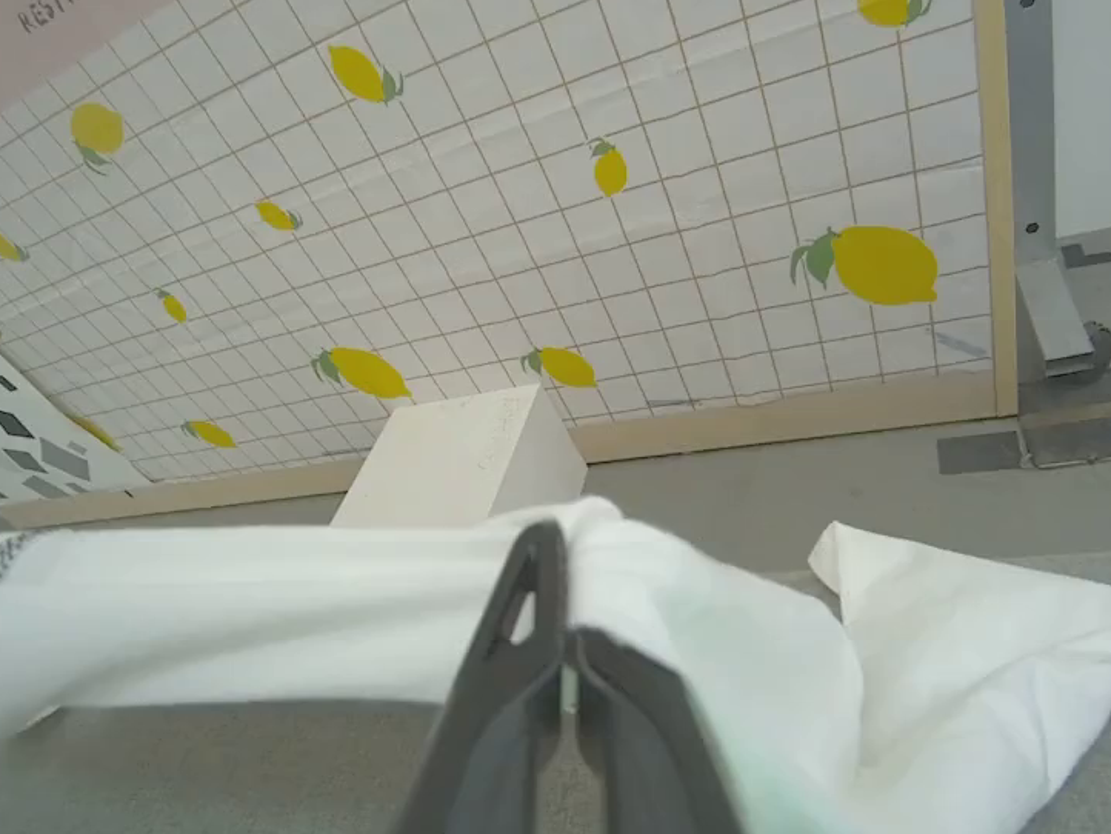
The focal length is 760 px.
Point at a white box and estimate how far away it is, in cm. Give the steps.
Position in the image: (467, 459)
Opposite edges: (357, 477), (574, 443)
Span in the image = √((574 − 357)² + (477 − 443)²) = 220 px
Actual span ≈ 26.3 cm
Depth = focal length × actual span / span in the image = 760 × 26.3 / 220 = 90.9 cm
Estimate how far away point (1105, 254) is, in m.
0.797
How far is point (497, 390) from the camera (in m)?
0.905
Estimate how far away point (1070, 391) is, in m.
0.723
